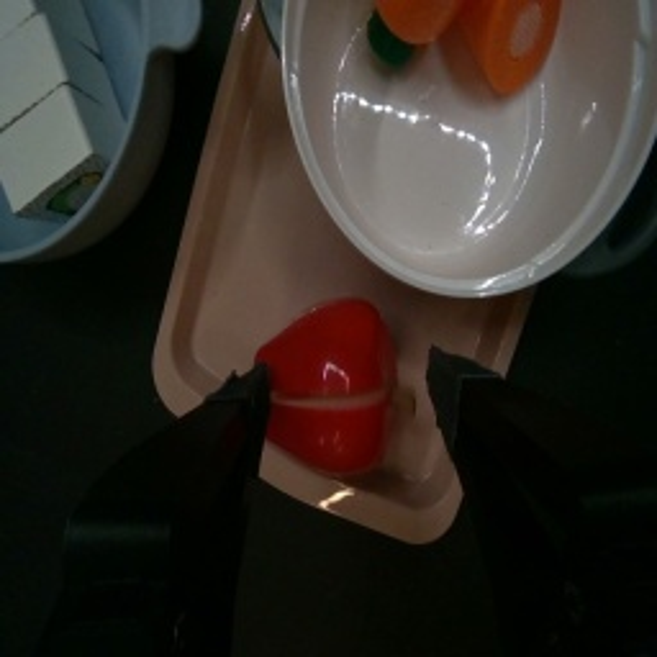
> At which pixel can you see a plate, and how far away, in metres?
(x=221, y=245), 0.192 m
> Point to the white bowl.
(x=473, y=183)
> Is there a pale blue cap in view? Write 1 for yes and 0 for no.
0
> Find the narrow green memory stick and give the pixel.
I can't spot any narrow green memory stick.
